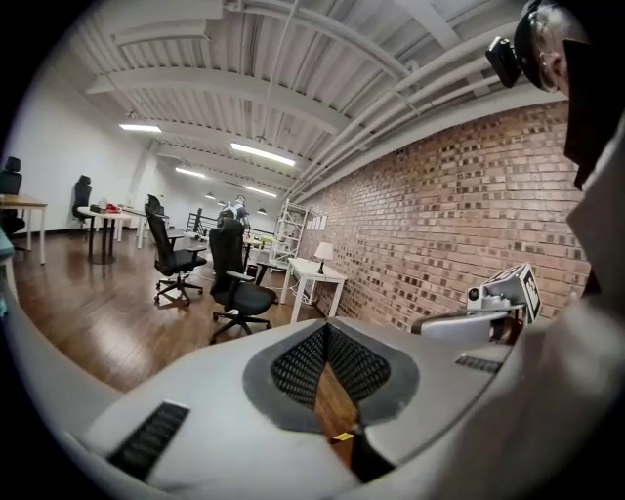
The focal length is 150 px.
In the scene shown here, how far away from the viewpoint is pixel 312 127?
83.16 inches

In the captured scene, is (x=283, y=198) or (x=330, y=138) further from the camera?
(x=283, y=198)

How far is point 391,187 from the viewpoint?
1.43 m

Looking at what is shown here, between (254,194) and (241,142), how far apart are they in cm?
243.7

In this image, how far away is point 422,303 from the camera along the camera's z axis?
908 millimetres

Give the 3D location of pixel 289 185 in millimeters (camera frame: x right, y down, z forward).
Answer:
(-1171, -1996, 4718)

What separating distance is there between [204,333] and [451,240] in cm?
217.1

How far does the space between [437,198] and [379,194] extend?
695mm

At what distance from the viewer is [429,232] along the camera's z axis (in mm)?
986

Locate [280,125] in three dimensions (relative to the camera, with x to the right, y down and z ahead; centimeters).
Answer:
(-77.8, -212.2, 216.1)

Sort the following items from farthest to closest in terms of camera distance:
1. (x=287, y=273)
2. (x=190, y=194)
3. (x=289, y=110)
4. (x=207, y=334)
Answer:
(x=190, y=194) → (x=287, y=273) → (x=289, y=110) → (x=207, y=334)

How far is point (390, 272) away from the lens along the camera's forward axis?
1.24 m

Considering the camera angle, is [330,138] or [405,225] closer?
[405,225]

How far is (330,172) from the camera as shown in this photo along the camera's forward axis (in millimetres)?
3061

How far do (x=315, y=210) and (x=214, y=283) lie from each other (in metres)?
2.68

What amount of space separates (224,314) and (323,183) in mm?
3115

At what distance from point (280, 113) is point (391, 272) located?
2.74 meters

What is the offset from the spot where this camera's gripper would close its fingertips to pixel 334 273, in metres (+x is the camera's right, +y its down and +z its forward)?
(0.124, 0.330, 1.732)

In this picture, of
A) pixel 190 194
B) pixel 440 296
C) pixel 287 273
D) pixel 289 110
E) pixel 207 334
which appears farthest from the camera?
pixel 190 194

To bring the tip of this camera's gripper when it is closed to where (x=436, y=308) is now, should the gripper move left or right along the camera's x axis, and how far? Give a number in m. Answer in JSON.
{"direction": "right", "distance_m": 0.749}

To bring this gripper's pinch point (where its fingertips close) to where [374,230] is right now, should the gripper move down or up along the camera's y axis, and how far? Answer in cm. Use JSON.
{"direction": "up", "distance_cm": 19.2}

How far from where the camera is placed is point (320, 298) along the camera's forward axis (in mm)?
2204

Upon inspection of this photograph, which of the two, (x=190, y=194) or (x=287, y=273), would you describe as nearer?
(x=287, y=273)

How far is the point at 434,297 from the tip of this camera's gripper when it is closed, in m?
1.09

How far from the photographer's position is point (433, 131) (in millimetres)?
980

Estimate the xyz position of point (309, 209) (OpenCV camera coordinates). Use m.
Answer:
(-0.405, -0.930, 3.892)

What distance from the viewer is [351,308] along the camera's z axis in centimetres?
156.6
